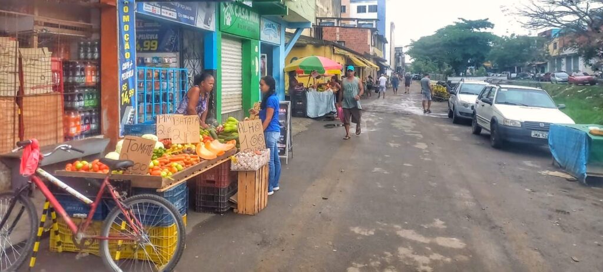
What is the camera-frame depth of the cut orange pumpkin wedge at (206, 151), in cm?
585.9
